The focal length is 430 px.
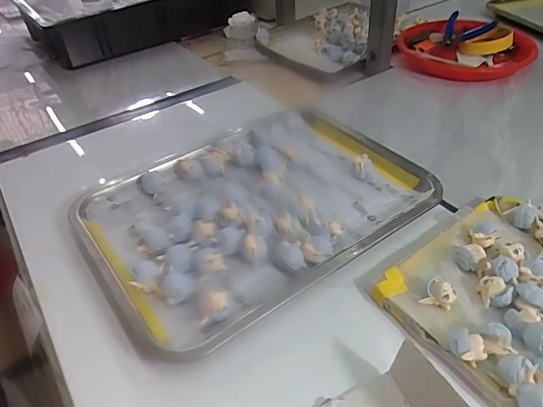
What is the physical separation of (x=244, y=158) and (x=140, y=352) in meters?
0.26

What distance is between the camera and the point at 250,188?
20.05 inches

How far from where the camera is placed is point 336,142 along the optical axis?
561 mm

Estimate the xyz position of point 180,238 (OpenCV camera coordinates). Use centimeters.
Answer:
(-9.2, 3.6, 43.2)

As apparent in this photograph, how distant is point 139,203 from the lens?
497mm

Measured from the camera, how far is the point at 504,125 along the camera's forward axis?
2.018ft

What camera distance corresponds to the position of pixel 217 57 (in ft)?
3.09

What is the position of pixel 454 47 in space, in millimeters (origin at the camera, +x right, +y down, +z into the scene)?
(327, -279, 767)

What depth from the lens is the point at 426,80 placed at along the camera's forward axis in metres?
0.73

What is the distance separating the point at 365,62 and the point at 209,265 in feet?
1.76

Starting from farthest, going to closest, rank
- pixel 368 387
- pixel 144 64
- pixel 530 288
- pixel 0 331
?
pixel 0 331 > pixel 144 64 > pixel 530 288 > pixel 368 387

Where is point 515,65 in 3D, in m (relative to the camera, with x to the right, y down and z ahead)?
(0.418, -0.236, 0.736)

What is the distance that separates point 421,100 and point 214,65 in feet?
1.50

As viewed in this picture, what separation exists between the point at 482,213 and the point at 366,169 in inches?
5.29

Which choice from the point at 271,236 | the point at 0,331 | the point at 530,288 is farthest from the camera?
the point at 0,331

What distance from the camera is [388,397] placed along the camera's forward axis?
1.037 ft

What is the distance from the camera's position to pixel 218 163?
524 mm

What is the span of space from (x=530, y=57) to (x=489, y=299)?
56.6 cm

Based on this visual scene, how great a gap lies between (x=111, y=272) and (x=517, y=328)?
1.162 ft

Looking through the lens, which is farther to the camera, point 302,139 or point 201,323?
point 302,139

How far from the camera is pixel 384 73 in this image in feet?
2.43

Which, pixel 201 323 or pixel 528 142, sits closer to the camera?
pixel 201 323

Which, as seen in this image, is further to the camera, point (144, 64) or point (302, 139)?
point (144, 64)
